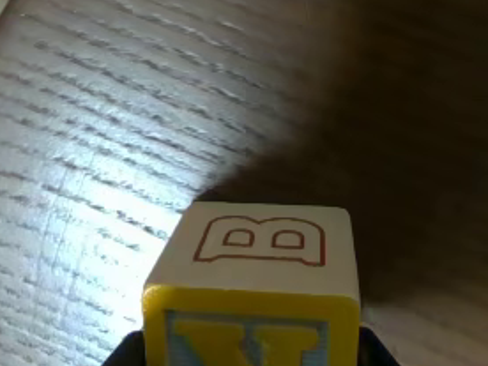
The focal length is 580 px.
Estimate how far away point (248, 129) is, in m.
0.10
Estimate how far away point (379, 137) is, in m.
0.10
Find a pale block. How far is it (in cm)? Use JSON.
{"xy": [251, 290], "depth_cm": 7.7}
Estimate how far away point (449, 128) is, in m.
0.10
